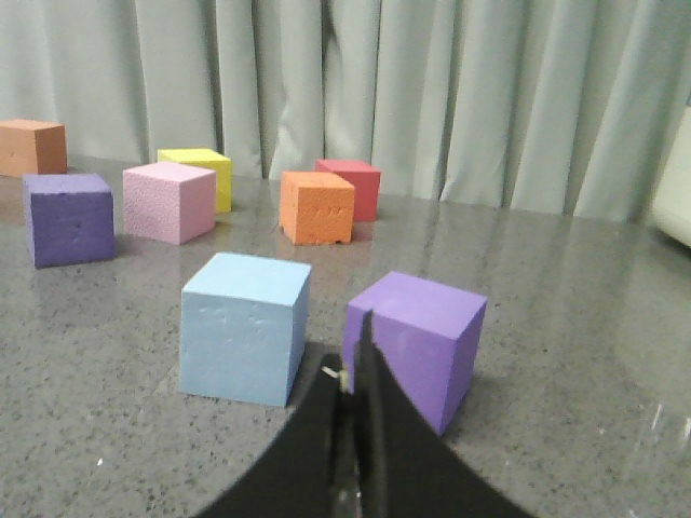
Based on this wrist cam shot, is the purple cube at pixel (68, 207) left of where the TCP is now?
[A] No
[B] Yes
[B]
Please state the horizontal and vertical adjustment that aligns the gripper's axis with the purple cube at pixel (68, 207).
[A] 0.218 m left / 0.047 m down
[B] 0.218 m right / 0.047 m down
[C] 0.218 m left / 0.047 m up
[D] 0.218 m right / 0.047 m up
[A]
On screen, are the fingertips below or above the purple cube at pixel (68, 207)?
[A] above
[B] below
[B]
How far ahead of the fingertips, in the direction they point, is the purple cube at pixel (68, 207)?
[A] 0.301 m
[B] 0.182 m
[A]
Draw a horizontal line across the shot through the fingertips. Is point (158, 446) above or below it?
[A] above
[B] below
[B]
